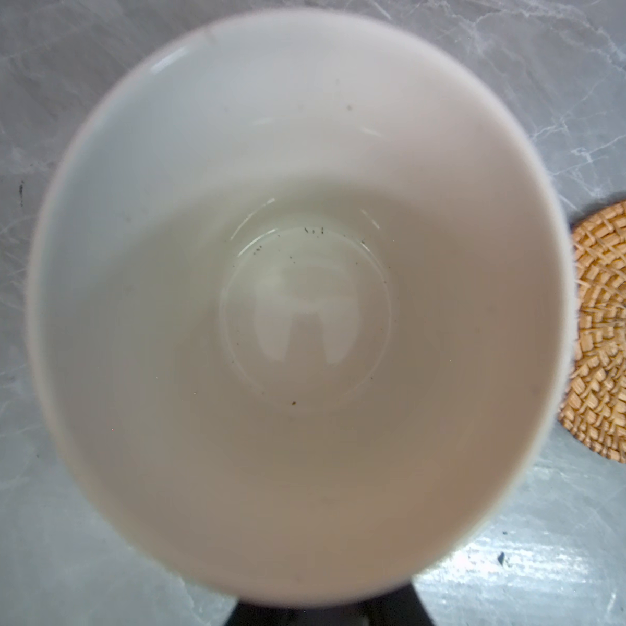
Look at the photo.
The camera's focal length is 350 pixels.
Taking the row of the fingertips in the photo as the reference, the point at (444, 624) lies below it.
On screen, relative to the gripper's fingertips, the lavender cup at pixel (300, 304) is higher.
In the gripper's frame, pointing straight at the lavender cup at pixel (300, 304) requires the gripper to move up.
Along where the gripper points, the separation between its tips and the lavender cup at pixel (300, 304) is 61 mm.
